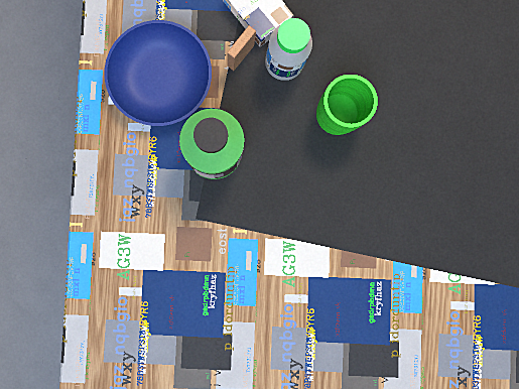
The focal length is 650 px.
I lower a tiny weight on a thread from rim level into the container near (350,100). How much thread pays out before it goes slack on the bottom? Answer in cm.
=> 7.0 centimetres
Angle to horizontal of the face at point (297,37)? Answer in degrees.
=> 0 degrees
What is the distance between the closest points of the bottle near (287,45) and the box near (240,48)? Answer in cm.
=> 1.6 centimetres
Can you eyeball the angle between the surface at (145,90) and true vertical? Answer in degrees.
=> 90 degrees
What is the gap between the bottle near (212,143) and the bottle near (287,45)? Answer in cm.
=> 7.3 centimetres
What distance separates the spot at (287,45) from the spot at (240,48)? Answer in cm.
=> 6.3 centimetres
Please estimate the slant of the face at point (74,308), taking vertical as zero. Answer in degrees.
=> 90 degrees
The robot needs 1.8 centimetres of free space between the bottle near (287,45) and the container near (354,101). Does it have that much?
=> yes
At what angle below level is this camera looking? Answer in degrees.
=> 86 degrees
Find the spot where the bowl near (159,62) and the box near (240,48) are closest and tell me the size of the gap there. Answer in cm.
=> 1.7 centimetres
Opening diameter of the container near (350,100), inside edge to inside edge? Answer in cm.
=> 4.4 centimetres
